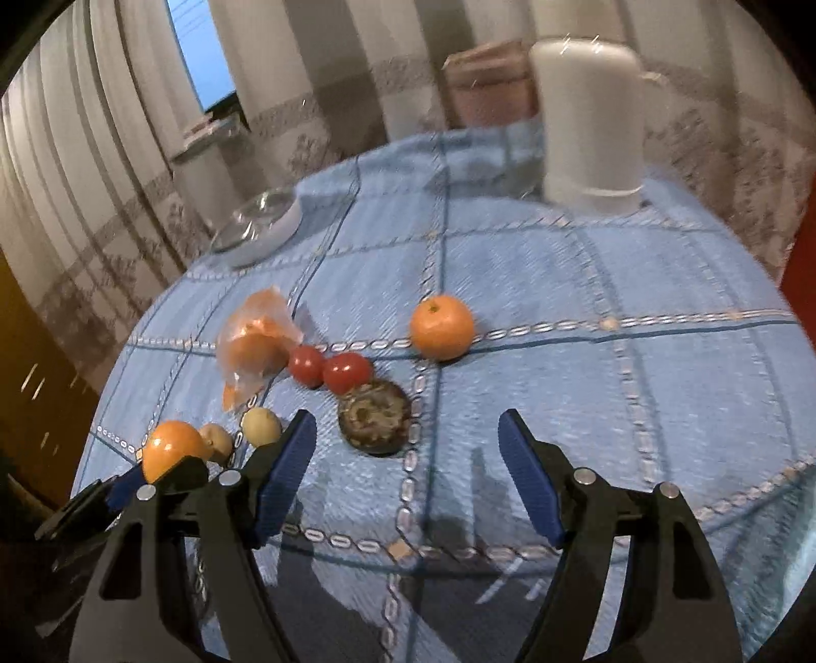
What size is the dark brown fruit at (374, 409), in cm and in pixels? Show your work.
Actual size ≈ 4.1 cm
Edge pixels: (374, 379), (374, 455)
Apparent size = 455 − 379 = 76 px
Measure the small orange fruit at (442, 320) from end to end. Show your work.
Actual size ≈ 3.9 cm
Edge pixels: (442, 295), (442, 360)
Apparent size = 360 − 295 = 65 px
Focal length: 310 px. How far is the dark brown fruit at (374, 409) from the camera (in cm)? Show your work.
Depth = focal length × actual size / apparent size = 310 × 4.1 / 76 = 16.7 cm
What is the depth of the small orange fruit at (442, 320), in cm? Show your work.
Depth = focal length × actual size / apparent size = 310 × 3.9 / 65 = 18.6 cm
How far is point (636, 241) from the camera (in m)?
0.215
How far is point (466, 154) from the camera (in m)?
0.380
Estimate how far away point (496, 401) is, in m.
0.167
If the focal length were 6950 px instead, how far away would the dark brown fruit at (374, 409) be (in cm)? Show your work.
Depth = focal length × actual size / apparent size = 6950 × 4.1 / 76 = 374.9 cm
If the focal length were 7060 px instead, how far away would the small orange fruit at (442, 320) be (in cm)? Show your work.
Depth = focal length × actual size / apparent size = 7060 × 3.9 / 65 = 423.6 cm
